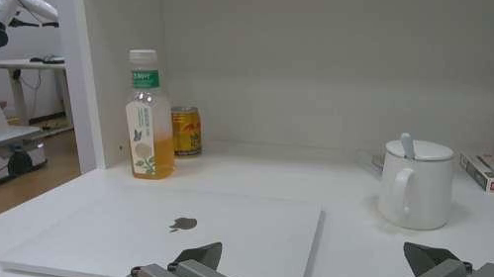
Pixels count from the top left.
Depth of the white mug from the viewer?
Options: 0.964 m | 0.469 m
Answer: 0.469 m
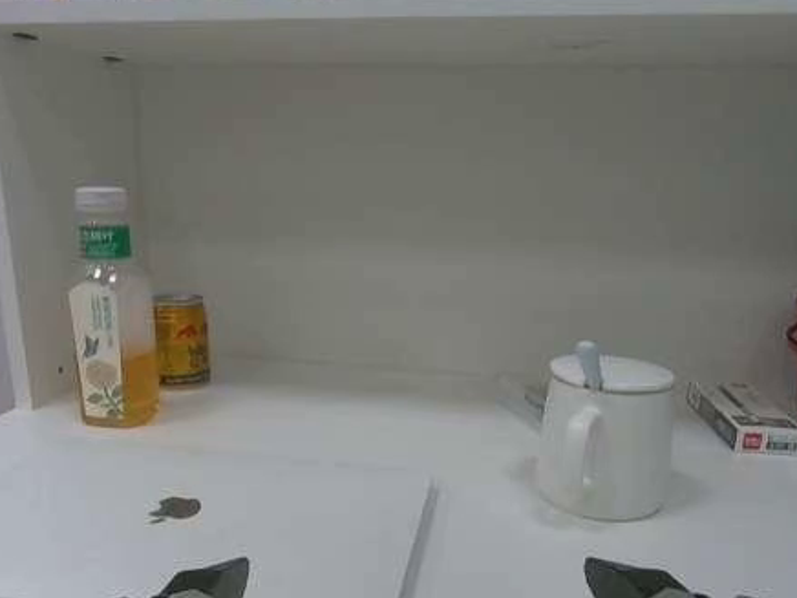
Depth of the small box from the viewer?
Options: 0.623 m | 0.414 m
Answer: 0.623 m
